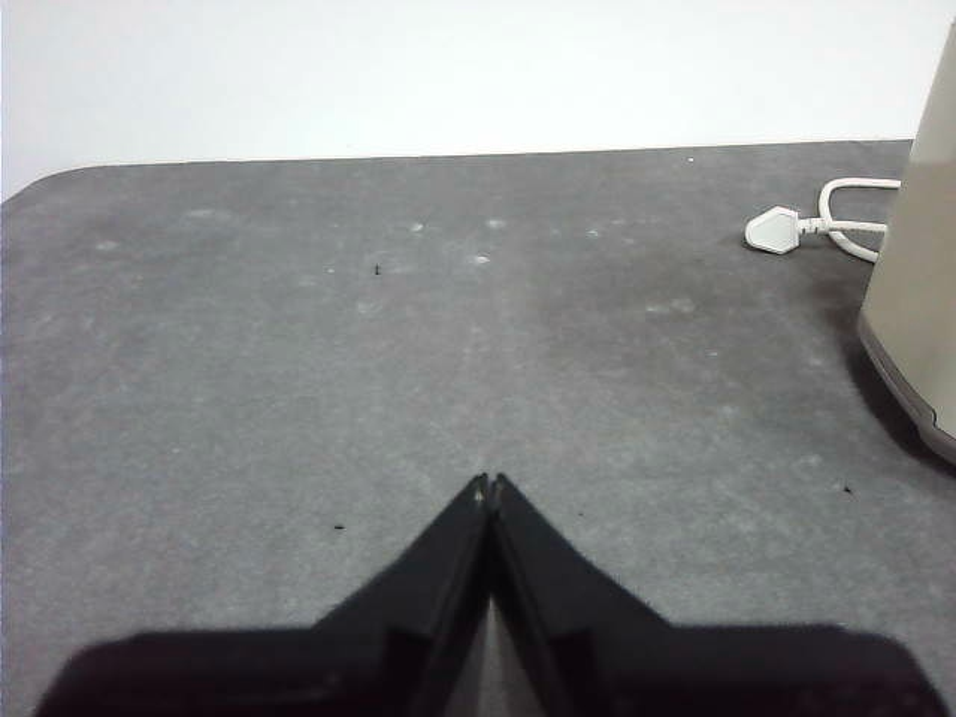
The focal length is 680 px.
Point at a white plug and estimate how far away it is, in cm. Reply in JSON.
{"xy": [777, 227], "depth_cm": 50.4}
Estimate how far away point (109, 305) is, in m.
0.439
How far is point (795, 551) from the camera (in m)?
0.269
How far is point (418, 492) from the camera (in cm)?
29.6
